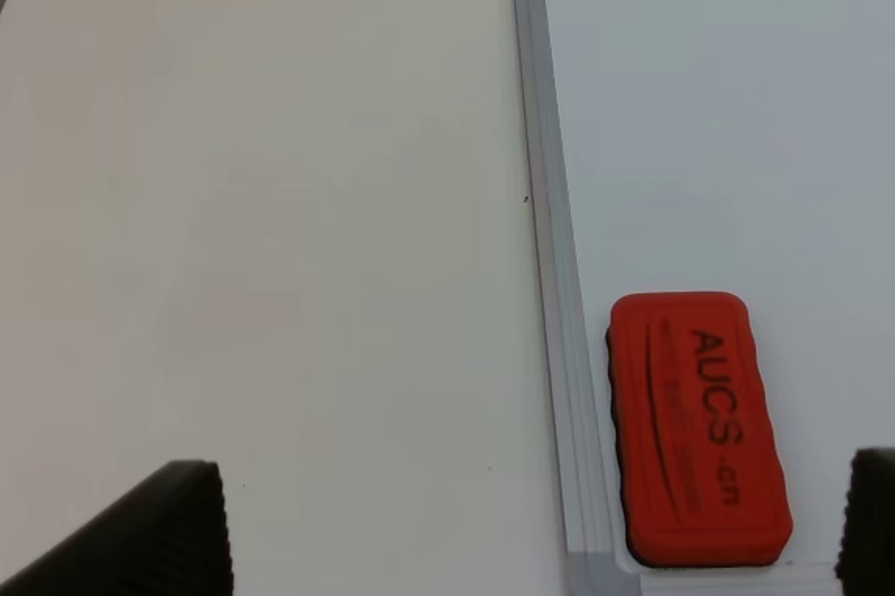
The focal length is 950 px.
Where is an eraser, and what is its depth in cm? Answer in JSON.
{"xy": [697, 428], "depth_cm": 34.8}
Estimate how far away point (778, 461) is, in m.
0.341
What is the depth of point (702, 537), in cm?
32.4
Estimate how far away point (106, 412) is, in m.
0.378
